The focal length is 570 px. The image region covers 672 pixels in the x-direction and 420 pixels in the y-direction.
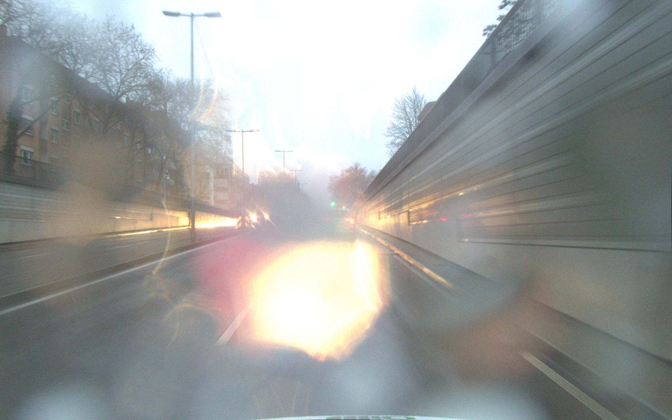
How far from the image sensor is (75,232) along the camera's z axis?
30.6 metres

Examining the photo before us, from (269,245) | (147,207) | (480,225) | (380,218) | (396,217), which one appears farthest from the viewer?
(269,245)

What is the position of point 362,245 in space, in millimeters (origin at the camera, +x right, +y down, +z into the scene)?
(900, 1596, 24499)

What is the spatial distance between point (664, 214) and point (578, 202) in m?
1.81

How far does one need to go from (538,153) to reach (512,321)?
2398 mm

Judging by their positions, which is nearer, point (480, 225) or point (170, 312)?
point (170, 312)

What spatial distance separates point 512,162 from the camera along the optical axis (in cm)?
928

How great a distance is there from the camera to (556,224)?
7549 millimetres

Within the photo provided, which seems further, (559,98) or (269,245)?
(269,245)

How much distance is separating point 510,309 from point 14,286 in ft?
26.1

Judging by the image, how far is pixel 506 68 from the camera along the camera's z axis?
9268 millimetres

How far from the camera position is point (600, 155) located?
6.29m

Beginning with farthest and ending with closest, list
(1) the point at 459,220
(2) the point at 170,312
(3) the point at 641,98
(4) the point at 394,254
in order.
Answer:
(4) the point at 394,254 > (1) the point at 459,220 > (2) the point at 170,312 > (3) the point at 641,98

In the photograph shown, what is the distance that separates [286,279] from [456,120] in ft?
89.8

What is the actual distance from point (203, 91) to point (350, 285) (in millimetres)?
53301

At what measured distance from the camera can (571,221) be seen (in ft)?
23.2

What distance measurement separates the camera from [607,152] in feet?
20.1

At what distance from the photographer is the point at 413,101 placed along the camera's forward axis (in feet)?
228

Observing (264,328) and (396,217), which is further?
(396,217)

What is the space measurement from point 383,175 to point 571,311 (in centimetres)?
2650

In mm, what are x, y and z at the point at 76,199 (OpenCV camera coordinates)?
(-14638, -382, 31219)

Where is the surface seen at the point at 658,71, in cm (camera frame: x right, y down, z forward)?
(289, -118, 515)

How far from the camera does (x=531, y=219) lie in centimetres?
847
